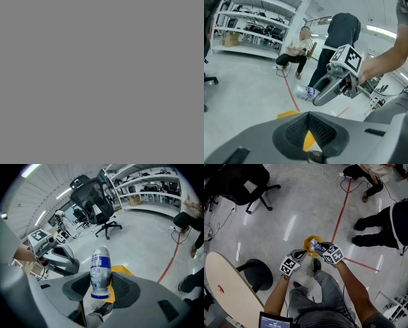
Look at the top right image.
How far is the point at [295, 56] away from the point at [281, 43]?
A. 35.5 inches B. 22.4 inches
B
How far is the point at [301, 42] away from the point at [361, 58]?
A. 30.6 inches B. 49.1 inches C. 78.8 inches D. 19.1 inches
B
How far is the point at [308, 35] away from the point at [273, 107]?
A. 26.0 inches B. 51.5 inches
B
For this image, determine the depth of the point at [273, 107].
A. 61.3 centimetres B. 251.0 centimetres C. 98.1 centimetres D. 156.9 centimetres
A
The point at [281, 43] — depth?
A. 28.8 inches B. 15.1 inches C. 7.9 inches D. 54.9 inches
D
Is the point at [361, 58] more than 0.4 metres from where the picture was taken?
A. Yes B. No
B
